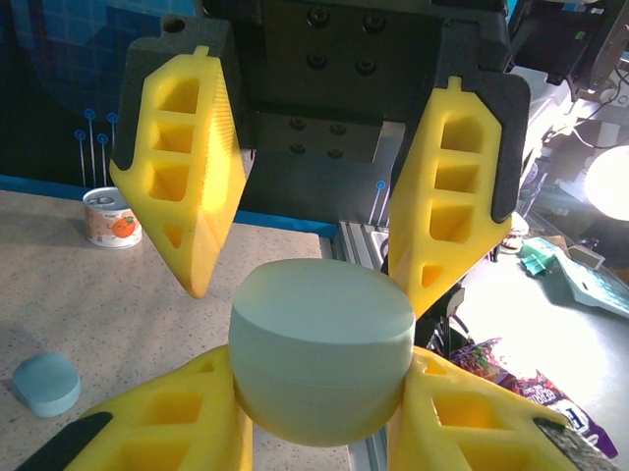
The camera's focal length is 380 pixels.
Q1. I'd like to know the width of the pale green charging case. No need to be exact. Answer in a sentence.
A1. In reality, the pale green charging case is 0.04 m wide.

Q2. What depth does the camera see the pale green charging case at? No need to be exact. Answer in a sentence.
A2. From the lens, the pale green charging case is about 0.07 m away.

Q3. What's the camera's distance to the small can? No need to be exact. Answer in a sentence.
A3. Along the camera's viewing axis, the small can is 0.51 m out.

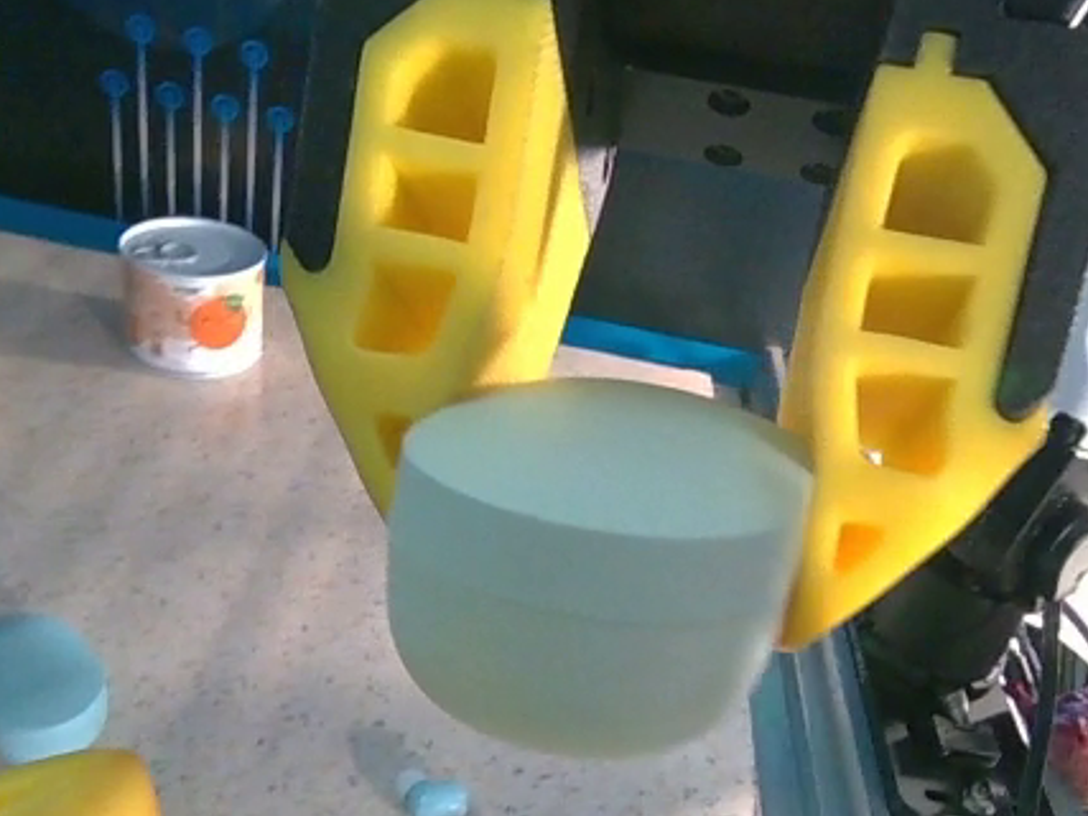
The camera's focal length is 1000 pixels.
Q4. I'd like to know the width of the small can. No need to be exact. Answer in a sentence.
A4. In reality, the small can is 0.07 m wide.

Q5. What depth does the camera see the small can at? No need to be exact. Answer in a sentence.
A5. From the lens, the small can is about 0.52 m away.

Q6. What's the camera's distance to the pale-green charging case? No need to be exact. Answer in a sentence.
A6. Along the camera's viewing axis, the pale-green charging case is 0.08 m out.

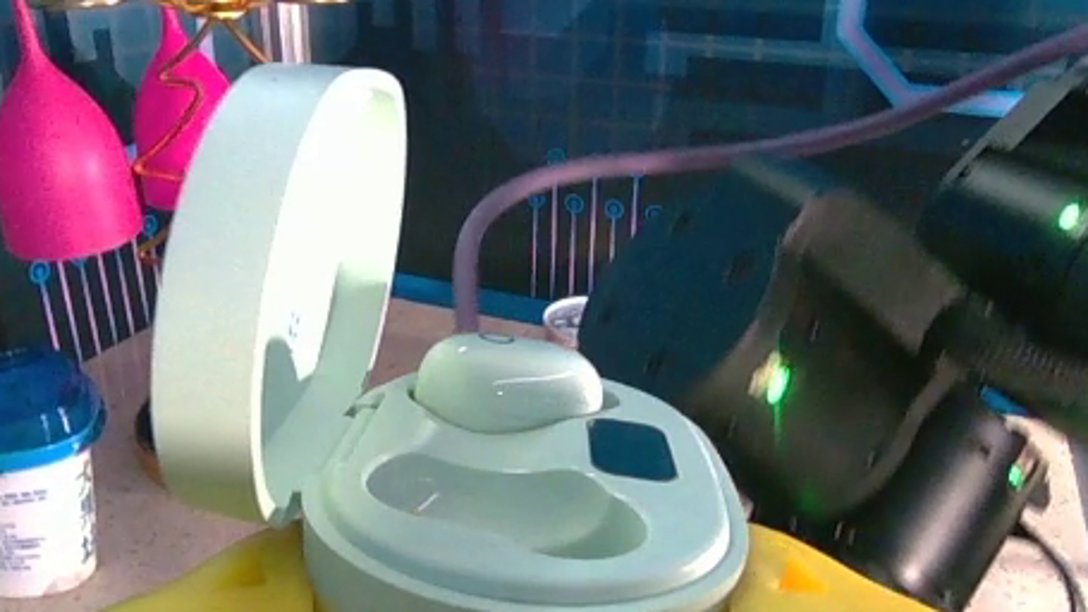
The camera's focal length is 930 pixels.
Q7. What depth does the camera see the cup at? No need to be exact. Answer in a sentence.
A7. From the lens, the cup is about 0.44 m away.

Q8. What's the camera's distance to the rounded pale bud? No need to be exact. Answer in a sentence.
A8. Along the camera's viewing axis, the rounded pale bud is 0.09 m out.

